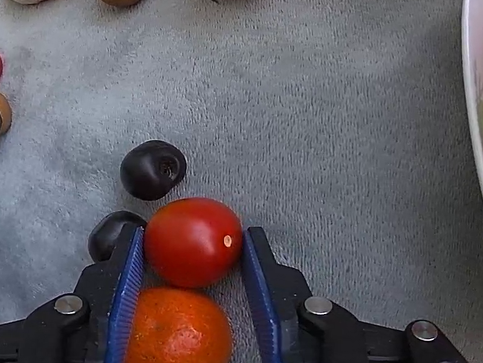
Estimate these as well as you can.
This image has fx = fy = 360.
Prompt: To grasp the glossy red tomato at (x=193, y=236), what opening width is needed?
(A) 0.015 m (B) 0.031 m
Response: B

Prompt: camera to the grey fleece cover at (x=312, y=97) distance pls
(A) 0.568 m (B) 0.123 m (C) 0.264 m
Response: B

Prompt: Quick one: depth of the glossy red tomato at (x=193, y=236)?
(A) 0.108 m (B) 0.067 m (C) 0.042 m
Response: A

